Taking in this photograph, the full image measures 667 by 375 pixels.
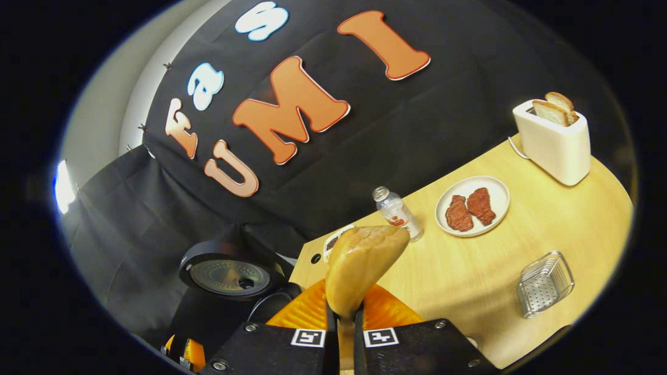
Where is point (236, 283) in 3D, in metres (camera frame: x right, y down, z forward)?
(-0.250, 0.272, 0.393)

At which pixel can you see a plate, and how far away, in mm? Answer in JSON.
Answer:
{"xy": [494, 192], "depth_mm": 375}

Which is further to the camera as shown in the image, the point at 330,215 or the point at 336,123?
the point at 330,215

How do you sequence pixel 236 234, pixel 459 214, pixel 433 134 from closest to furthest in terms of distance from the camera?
pixel 459 214 < pixel 433 134 < pixel 236 234

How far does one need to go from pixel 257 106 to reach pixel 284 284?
2.138ft

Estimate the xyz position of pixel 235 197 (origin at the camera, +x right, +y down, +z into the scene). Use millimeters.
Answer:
(-503, 55, 911)

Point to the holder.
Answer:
(544, 283)

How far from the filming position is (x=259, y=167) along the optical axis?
75.9cm

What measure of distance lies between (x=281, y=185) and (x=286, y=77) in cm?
47.4

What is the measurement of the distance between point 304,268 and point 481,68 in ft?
3.57

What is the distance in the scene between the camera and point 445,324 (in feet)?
0.19

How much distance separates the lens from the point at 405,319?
75 mm

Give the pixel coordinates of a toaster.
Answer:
(553,140)

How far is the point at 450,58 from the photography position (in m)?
0.39

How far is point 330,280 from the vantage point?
0.09 meters

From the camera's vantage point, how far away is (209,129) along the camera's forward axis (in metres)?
0.69

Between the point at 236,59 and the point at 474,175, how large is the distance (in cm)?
94.2

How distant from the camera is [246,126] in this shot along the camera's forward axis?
2.171ft

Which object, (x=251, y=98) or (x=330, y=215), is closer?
(x=251, y=98)

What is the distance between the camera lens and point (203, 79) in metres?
0.56
